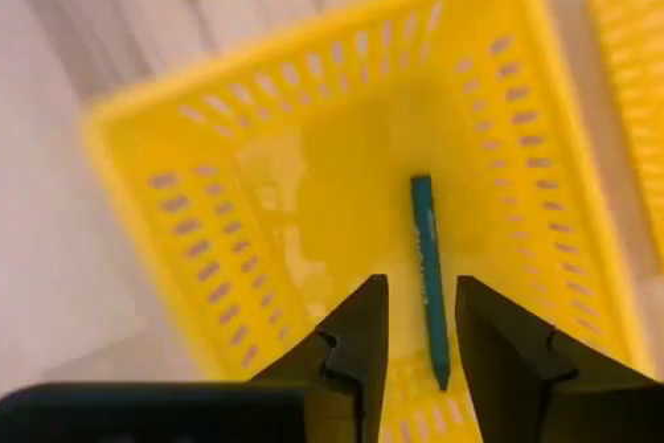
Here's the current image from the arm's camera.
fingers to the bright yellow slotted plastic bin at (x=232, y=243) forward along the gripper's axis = 1.2 in
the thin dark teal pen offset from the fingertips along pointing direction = 1.9 in
